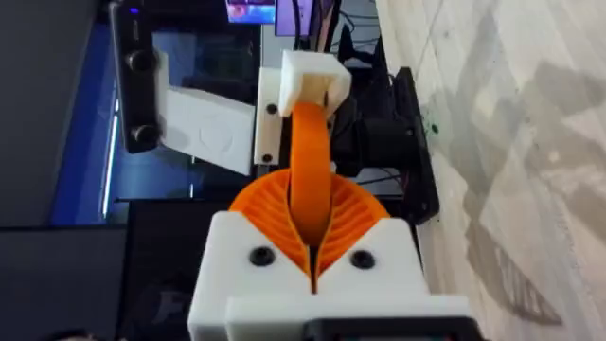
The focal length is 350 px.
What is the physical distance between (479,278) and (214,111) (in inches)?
10.70

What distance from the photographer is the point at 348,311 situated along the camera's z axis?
0.343ft

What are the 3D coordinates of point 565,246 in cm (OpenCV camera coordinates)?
(16.3, 5.1, 21.8)

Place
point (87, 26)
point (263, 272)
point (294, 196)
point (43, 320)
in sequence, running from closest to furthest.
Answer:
1. point (263, 272)
2. point (294, 196)
3. point (43, 320)
4. point (87, 26)

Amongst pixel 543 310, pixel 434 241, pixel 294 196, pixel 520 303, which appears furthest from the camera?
pixel 434 241

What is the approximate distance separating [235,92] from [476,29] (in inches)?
8.72

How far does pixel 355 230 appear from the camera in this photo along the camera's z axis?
15.0 centimetres

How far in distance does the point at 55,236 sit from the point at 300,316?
5.873 feet

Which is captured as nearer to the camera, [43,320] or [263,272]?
[263,272]

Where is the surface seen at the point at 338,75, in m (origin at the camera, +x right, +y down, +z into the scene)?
(0.018, -0.051, 0.196)

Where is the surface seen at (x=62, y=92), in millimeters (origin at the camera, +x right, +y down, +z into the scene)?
(-1494, -448, 2107)

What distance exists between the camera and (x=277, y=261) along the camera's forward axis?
0.429 feet

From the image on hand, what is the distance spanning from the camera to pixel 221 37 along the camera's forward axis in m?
2.91

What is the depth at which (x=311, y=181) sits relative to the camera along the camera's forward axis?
162 millimetres

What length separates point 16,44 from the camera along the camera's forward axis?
2.01m

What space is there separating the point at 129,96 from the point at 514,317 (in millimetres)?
353

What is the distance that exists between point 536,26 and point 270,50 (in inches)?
86.79

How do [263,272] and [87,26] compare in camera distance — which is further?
[87,26]

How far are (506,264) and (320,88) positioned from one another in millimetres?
208

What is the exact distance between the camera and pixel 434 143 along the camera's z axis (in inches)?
15.32

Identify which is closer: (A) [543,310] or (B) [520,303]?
(A) [543,310]

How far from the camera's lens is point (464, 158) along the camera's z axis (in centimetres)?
32.9

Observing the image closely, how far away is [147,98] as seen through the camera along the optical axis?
292 millimetres
